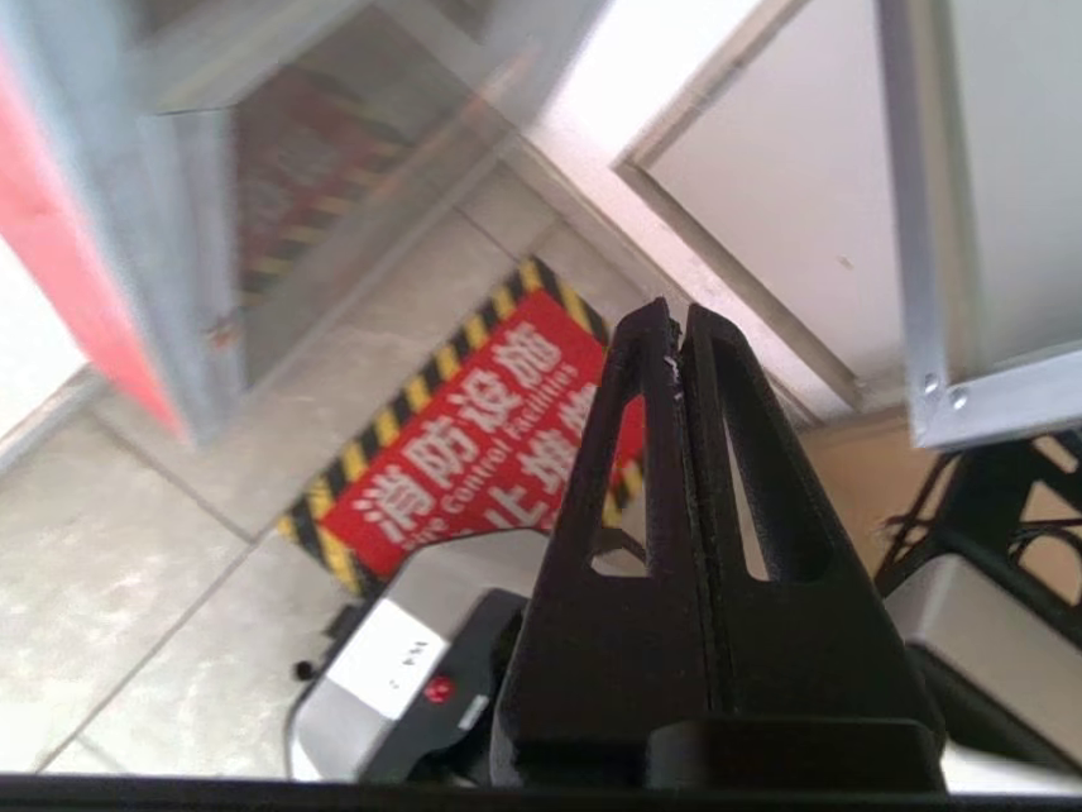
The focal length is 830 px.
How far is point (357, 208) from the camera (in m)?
0.79
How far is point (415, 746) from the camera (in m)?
0.94
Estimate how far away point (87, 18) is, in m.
0.28
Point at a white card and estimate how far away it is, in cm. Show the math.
Position in the image: (384, 662)
Edges: (359, 699), (416, 618)
Span in the image = sqrt((416 - 359)^2 + (699 - 618)^2) = 99 px
Real span: about 11.7 cm
Depth = focal length * real span / span in the image = 830 * 11.7 / 99 = 98.1 cm
